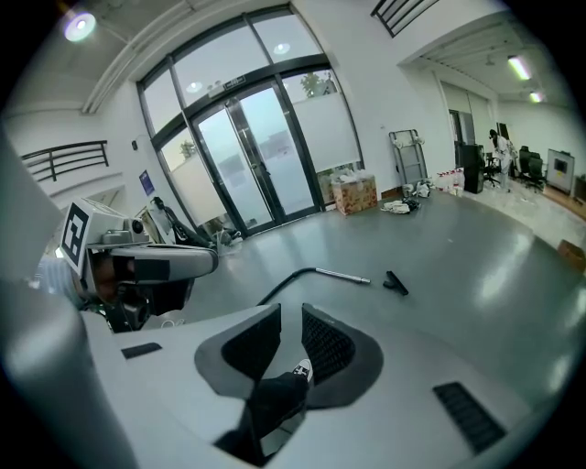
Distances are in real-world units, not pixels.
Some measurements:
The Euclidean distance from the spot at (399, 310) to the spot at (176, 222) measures 2978 millimeters.
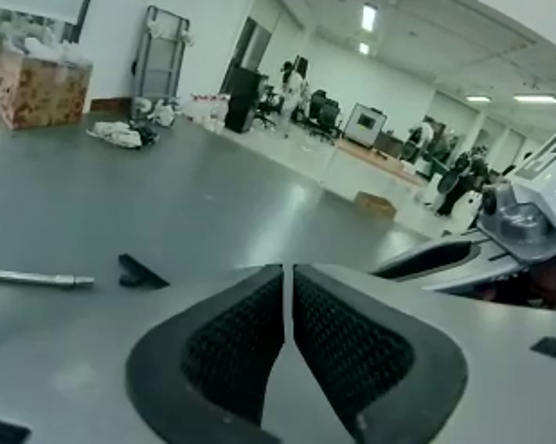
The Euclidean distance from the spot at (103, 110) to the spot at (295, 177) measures 2137 millimeters.
